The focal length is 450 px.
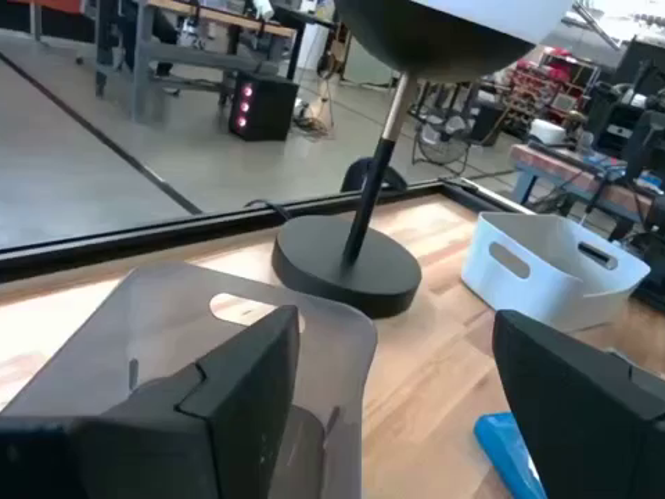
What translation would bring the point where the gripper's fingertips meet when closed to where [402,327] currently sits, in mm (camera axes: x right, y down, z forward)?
(49, 54, 316)

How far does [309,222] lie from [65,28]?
505.7cm

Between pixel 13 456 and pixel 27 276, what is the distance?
1.273ft

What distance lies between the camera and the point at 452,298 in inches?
19.61

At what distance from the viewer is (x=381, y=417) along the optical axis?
31.9 cm

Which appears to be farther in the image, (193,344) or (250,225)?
(250,225)

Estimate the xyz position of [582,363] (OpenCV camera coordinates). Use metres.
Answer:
(0.042, 0.019, 0.071)

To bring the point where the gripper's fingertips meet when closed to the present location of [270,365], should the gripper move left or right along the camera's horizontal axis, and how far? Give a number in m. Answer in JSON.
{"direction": "left", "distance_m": 0.029}

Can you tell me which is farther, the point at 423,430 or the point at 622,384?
the point at 423,430

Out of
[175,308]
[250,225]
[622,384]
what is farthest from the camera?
[250,225]

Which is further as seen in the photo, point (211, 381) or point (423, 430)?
point (423, 430)

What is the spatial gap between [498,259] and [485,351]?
0.12 meters

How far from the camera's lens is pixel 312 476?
26.3cm

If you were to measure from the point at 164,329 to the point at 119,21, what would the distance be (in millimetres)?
4116

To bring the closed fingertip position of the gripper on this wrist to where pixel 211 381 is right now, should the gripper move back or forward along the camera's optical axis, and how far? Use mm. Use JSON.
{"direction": "back", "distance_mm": 38}

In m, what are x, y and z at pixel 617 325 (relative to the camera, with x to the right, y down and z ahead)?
(0.362, 0.096, 0.542)

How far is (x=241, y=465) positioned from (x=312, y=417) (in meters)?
0.24

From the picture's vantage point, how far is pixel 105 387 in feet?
0.81

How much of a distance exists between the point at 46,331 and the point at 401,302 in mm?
288

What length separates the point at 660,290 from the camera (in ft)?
2.05

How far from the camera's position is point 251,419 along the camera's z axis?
0.08 meters

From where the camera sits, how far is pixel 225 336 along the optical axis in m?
0.30

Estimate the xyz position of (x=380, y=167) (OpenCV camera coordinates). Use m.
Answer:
(0.045, -0.076, 0.415)

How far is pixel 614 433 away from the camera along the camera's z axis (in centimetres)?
6.0

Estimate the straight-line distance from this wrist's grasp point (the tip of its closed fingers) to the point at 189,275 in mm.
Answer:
196

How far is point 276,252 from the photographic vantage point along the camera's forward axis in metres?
0.45

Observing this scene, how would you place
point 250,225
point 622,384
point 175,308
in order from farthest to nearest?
point 250,225 > point 175,308 > point 622,384
